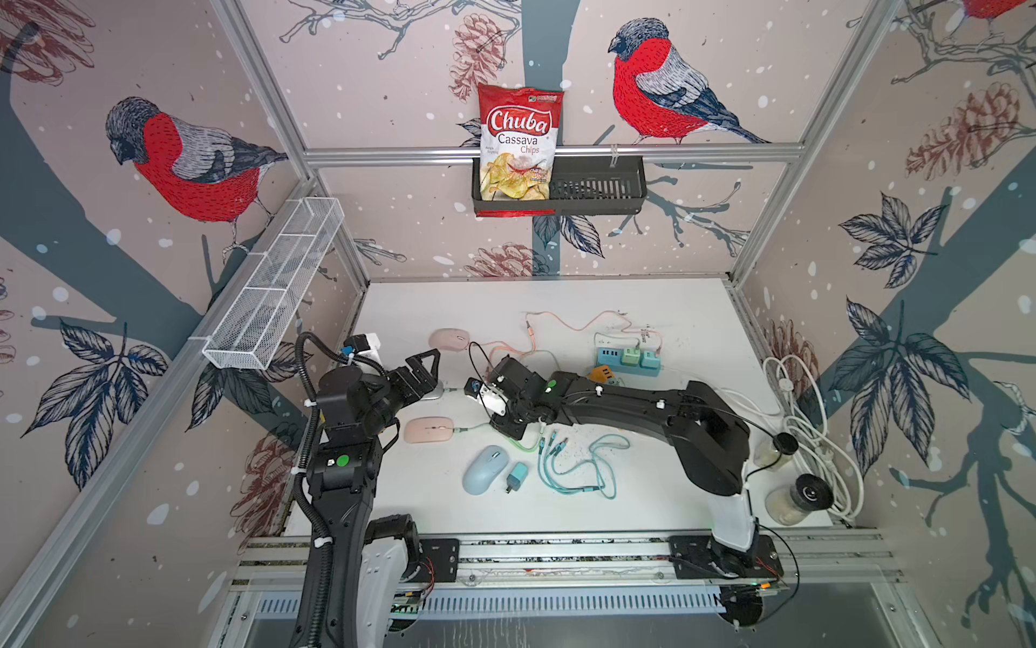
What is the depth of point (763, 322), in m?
1.152
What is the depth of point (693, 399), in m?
0.522
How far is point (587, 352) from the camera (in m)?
1.070
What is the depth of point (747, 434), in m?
0.526
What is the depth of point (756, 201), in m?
1.076
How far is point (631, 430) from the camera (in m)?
0.562
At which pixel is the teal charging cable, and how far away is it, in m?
(585, 477), 0.851 m
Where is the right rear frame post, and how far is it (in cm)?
(754, 238), 114.3 cm
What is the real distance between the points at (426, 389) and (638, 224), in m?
0.790
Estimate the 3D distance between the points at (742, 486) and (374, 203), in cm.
104.3
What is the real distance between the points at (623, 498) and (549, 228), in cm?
73.3
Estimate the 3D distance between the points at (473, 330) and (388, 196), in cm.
42.9
